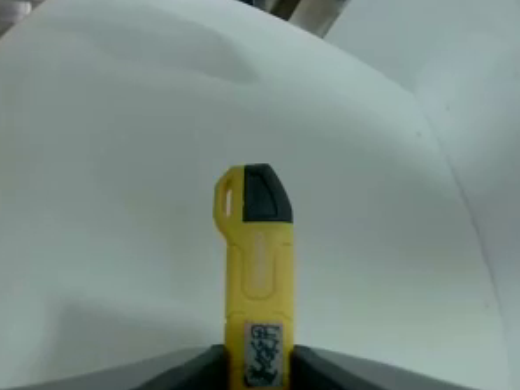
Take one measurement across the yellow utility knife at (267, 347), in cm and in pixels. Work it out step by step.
Actual span ≈ 2.8 cm
Endpoints: (225, 349), (292, 346)
Span in pixels = √((292 − 225)² + (349 − 346)²) = 67 px
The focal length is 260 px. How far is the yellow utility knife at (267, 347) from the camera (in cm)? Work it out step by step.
Distance from the camera = focal length × actual span ÷ span in pixels = 260 × 2.8 ÷ 67 = 10.9 cm
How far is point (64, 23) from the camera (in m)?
0.195
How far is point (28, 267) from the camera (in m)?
0.112
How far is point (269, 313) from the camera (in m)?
0.106
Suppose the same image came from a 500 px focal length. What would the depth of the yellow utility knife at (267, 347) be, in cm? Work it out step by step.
Distance from the camera = focal length × actual span ÷ span in pixels = 500 × 2.8 ÷ 67 = 20.9 cm
